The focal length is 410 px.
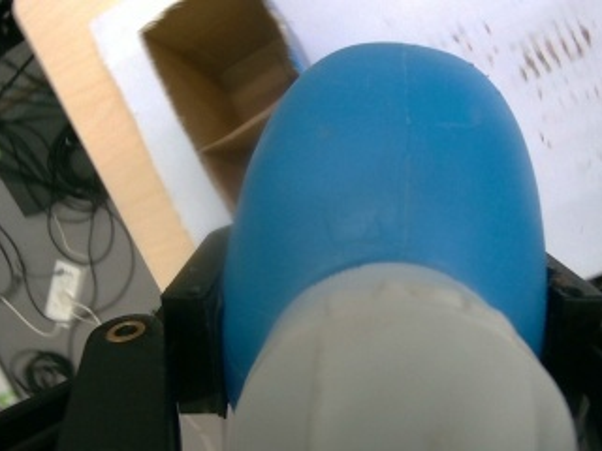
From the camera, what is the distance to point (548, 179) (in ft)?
1.380

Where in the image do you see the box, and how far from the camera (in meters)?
[226,104], 0.442 meters

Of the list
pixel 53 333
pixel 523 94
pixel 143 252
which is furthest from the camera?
pixel 53 333

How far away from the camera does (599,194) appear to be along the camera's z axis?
1.355 ft

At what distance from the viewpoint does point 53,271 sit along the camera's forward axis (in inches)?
53.58

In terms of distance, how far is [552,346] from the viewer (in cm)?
7.3

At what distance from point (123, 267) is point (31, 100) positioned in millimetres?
564

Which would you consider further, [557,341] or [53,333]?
[53,333]

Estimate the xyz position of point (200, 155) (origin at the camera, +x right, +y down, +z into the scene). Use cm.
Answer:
(-7.7, -5.4, 31.7)

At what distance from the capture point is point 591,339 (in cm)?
7.1

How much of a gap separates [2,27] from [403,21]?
4.302 ft

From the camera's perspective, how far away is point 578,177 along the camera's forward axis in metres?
0.414

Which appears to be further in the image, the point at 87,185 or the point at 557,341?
the point at 87,185

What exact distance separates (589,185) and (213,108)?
1.294 feet

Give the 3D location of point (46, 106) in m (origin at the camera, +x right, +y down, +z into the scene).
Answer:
(-0.752, -0.353, 1.238)

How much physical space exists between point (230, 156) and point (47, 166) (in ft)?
3.792

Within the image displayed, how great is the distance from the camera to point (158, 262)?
551 mm

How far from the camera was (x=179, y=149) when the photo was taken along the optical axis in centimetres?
50.5

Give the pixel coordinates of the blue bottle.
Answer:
(394, 188)
